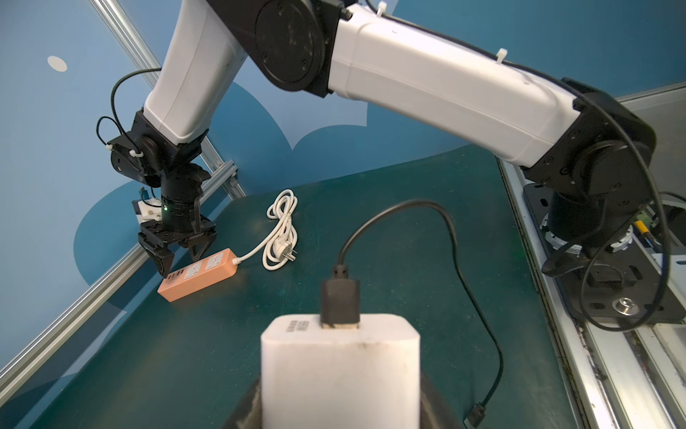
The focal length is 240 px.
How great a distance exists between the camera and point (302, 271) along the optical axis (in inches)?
15.23

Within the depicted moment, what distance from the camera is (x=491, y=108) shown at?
0.623 feet

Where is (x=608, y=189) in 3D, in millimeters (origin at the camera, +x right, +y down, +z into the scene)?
(212, -31, 188)

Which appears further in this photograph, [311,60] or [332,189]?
[332,189]

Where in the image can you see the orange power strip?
(208,274)

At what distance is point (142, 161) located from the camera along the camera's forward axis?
343mm

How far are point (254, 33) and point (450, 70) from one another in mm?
156

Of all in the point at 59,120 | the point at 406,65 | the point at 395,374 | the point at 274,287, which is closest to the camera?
the point at 395,374

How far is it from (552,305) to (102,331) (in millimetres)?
714

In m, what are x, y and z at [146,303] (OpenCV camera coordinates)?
(-0.386, 0.134, 0.481)

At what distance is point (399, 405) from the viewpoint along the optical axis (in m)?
0.06

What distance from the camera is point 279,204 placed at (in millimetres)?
519

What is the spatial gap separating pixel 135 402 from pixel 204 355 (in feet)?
0.34

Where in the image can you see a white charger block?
(340,370)

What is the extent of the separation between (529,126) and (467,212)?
0.575 ft

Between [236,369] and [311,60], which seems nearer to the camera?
[311,60]

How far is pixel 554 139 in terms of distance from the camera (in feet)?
0.63

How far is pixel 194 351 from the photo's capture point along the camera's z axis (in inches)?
13.69

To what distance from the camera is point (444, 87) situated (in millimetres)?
189
